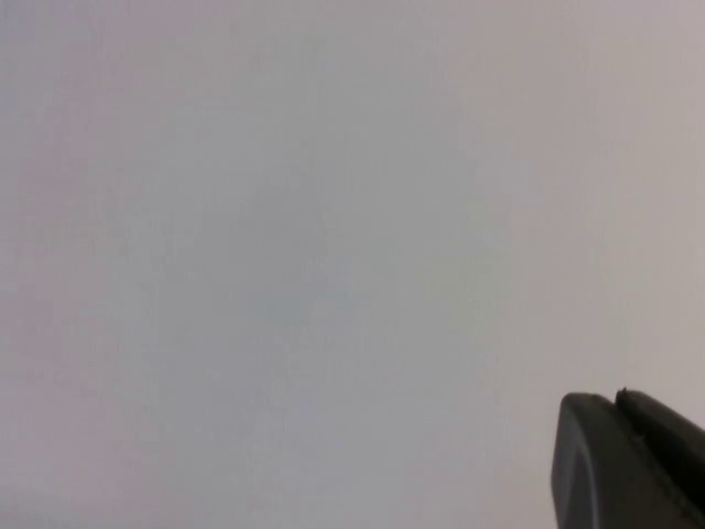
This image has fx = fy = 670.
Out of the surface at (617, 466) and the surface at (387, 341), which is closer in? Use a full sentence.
Of the surface at (617, 466) and the surface at (387, 341), the shallower in depth is the surface at (617, 466).
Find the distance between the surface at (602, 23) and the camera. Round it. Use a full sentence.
The scene depth at the surface at (602, 23) is 0.53 m.
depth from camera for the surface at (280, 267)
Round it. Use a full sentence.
From where the picture was taken, the surface at (280, 267) is about 0.58 m away.
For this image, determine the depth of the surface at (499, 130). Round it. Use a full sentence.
From the lens, the surface at (499, 130) is about 0.55 m away.
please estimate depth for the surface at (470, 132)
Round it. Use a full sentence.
The surface at (470, 132) lies at roughly 0.55 m from the camera.
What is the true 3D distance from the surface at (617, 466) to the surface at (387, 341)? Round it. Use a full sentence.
The 3D distance between the surface at (617, 466) and the surface at (387, 341) comes to 0.51 m.
